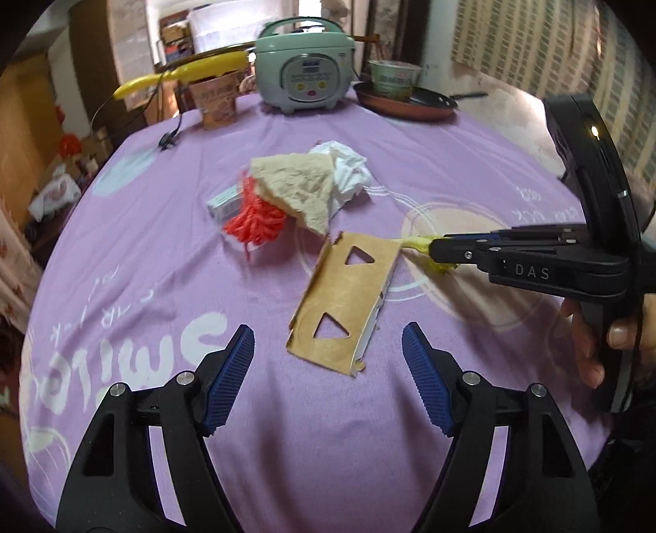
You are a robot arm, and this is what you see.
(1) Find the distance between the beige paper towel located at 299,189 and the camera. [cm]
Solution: 18.8 centimeters
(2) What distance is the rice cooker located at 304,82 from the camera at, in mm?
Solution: 382 millimeters
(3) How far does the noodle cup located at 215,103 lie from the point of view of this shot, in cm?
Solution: 38.9 centimeters
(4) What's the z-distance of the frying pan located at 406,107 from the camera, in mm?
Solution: 408 millimeters
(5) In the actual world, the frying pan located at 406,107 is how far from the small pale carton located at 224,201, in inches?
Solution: 15.5 inches
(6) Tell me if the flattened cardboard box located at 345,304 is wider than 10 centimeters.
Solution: No
